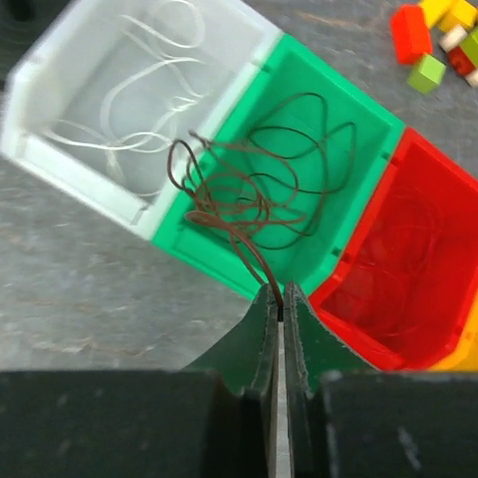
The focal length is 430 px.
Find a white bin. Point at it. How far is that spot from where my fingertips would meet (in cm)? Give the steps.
Where the fingertips would meet: pixel (281, 291), depth ≈ 14.9 cm
White bin: pixel (141, 65), depth ≈ 36.1 cm
Forward = object depth - fingertip depth = 36.1 - 14.9 = 21.2 cm
Right of the fingertips ≈ -11.9 cm
Down from the fingertips ≈ -16.4 cm
Total distance = √(forward² + right² + down²) = √(21.2² + (-11.9)² + (-16.4)²) = 29.3 cm
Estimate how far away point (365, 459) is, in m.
0.030
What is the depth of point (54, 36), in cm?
27.2
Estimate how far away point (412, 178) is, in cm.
38.8
